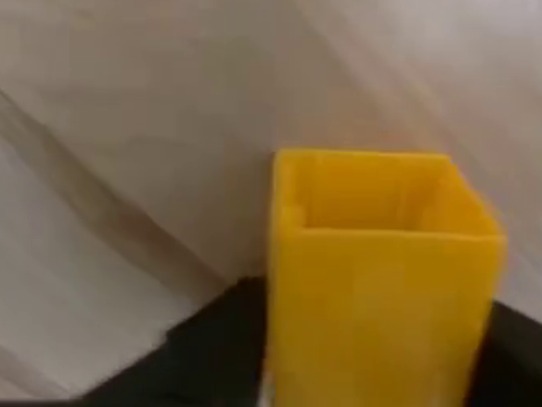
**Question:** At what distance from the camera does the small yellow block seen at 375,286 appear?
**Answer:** I'd say 7.0cm.

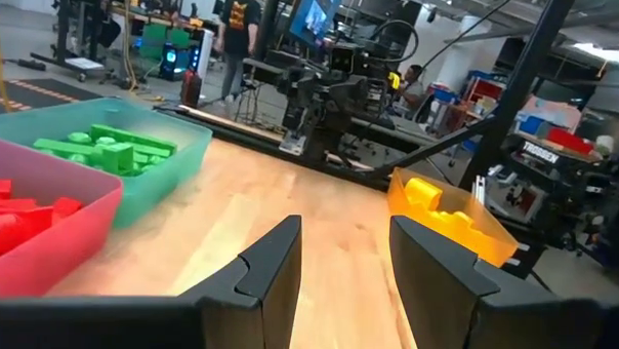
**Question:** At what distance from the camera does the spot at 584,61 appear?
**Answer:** I'd say 429.7cm.

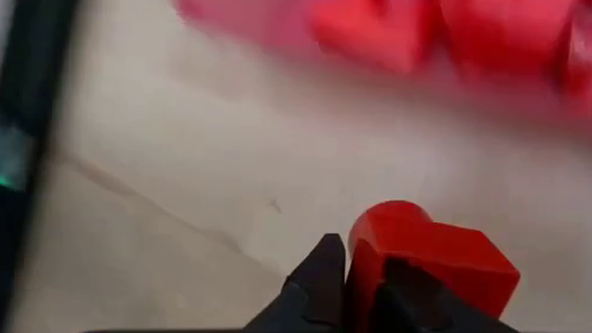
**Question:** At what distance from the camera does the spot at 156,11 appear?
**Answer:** I'd say 28.4cm.

